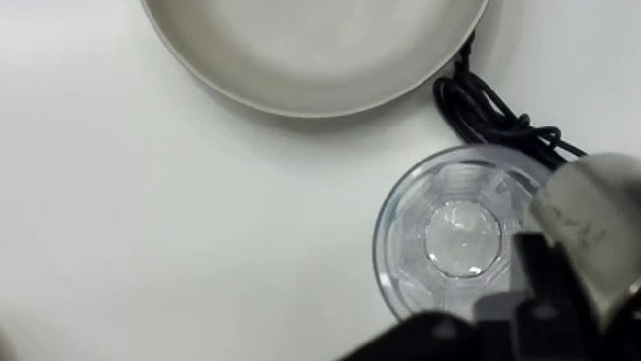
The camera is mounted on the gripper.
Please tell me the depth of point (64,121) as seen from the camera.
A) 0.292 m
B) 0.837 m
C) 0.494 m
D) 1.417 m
C)

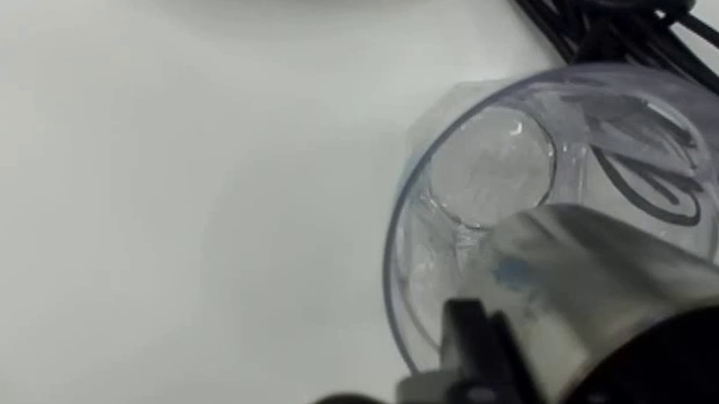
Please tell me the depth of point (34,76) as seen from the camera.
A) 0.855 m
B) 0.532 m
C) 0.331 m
C)

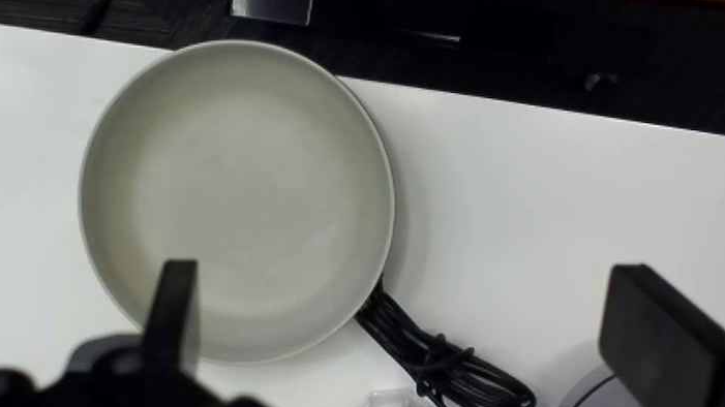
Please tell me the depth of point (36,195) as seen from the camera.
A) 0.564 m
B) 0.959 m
A)

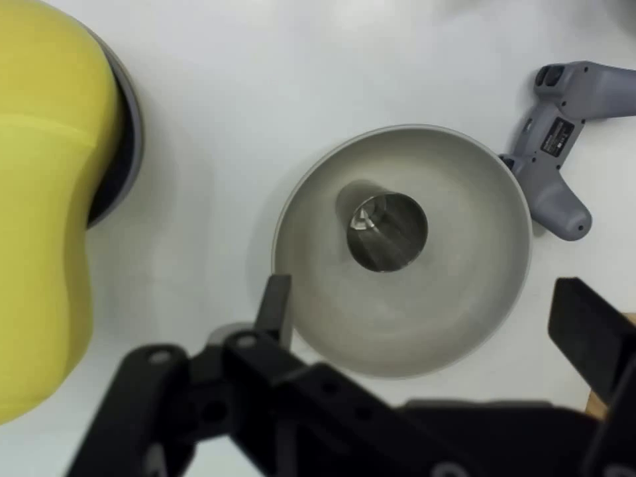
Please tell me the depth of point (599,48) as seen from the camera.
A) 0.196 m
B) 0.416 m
B)

